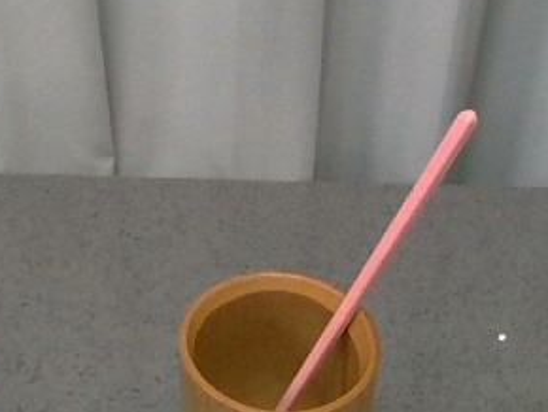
Q1. depth check: pixel [505, 95] beyond pixel [2, 411]? (Y/N)
A1. Y.

Q2. depth check: pixel [116, 89] beyond pixel [150, 380]? (Y/N)
A2. Y.

Q3. Checking: how far is pixel [496, 225] from my camera right now, in inches? A rough figure will do. Leave out the unit.
A3. 24

Q4. How long would a straight line from pixel [2, 411] to pixel [53, 34] be, in inches? A rough figure will do. Leave out the unit.
A4. 11

Q5. How far from the camera would you say pixel [53, 34] is, in inches? A rough figure will do. Leave out the unit.
A5. 22

Q6. What's the range from the camera to pixel [27, 244], in inches? A rough figure will do. Leave out the unit.
A6. 22

Q7. Now find how far pixel [150, 380] is from pixel [116, 89]. (in inches) A rough figure will do. Leave out the unit.
A7. 10

Q8. Measure pixel [505, 95] to pixel [496, 225], straight line. (in inches) A rough figure will do. Leave out the unit.
A8. 5

